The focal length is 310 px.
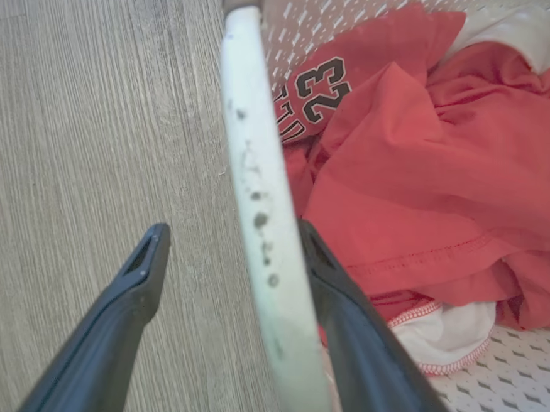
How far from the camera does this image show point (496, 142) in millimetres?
172

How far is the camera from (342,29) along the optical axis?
0.553 feet

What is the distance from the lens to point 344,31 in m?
0.17

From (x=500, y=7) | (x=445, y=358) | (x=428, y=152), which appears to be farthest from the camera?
(x=500, y=7)

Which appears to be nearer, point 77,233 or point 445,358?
point 445,358

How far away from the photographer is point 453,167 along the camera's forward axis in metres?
0.16

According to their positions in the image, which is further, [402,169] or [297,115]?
[297,115]

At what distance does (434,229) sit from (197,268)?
15.6cm

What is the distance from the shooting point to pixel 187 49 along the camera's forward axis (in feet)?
0.75

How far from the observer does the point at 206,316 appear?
0.23 m

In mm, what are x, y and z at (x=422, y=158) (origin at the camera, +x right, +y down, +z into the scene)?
(69, -23, 151)

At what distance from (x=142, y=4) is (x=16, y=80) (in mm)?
115

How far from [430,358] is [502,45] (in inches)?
7.39

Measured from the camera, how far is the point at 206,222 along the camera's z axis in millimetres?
228

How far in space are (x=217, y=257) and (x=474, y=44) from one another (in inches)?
8.57

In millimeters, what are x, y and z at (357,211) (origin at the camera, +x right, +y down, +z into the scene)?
(42, 3, 164)

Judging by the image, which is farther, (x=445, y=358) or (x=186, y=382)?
(x=186, y=382)

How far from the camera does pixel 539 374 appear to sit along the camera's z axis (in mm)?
151

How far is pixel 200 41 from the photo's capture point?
229mm

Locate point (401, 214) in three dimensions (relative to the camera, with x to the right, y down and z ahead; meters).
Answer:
(0.065, 0.004, 0.168)

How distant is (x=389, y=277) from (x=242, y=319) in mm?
119

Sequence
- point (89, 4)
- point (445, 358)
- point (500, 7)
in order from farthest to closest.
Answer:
point (89, 4)
point (500, 7)
point (445, 358)

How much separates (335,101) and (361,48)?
3.1cm
